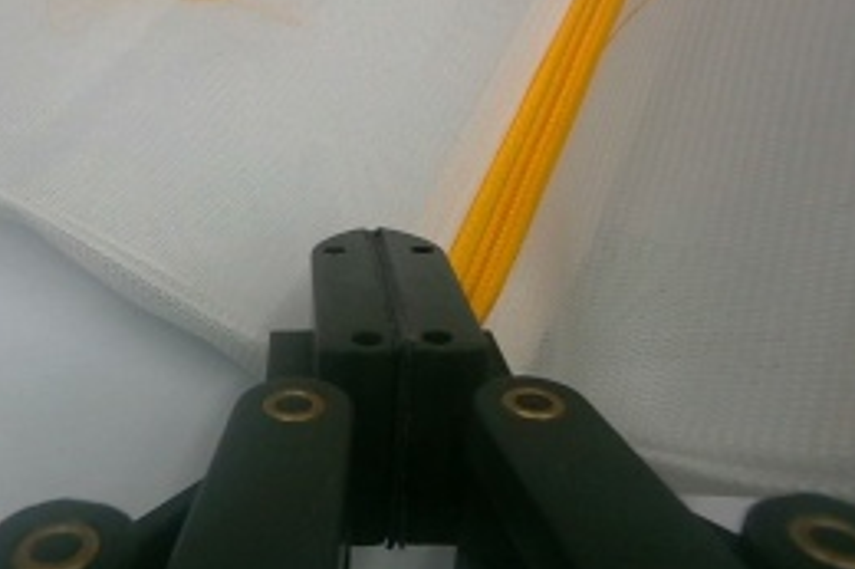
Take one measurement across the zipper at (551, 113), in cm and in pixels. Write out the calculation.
Actual size ≈ 1.0 cm
Opposite edges: (524, 102), (575, 124)
Size in the image = sqrt((575 - 524)^2 + (124 - 102)^2) = 56 px
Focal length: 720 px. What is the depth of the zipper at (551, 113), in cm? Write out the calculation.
Distance = focal length * actual size / size in the image = 720 * 1.0 / 56 = 12.9 cm
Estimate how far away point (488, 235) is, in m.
0.115
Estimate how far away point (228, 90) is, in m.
0.138
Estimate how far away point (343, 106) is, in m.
0.131
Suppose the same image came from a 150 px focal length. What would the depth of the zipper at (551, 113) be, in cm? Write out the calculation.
Distance = focal length * actual size / size in the image = 150 * 1.0 / 56 = 2.7 cm
